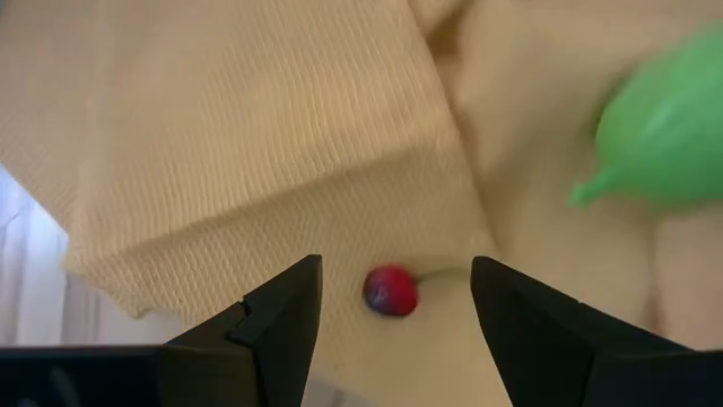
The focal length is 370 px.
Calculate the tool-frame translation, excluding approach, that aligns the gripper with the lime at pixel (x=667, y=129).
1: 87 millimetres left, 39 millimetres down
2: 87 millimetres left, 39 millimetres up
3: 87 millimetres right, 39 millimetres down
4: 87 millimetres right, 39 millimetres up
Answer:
4
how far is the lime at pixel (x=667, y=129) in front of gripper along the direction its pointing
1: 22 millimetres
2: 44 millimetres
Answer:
1
